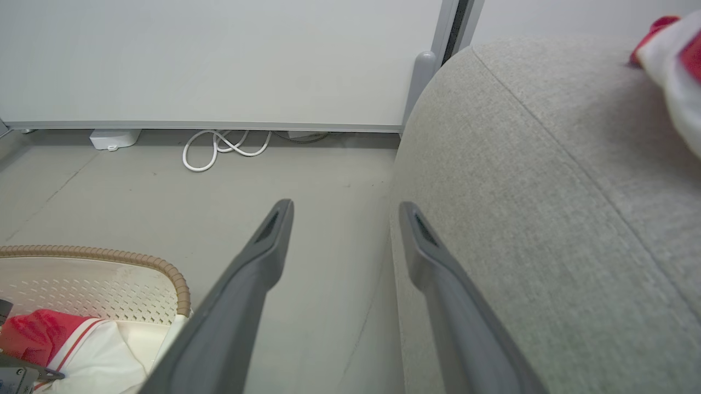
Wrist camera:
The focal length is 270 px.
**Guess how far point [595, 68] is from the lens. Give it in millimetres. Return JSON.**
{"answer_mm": 159}

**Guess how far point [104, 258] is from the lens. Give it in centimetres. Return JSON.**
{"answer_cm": 26.9}

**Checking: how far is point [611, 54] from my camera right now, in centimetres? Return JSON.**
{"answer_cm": 17.0}

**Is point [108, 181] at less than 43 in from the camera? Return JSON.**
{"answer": true}

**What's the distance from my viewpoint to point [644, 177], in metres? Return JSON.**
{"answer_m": 0.098}

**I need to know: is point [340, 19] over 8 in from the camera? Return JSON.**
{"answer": true}

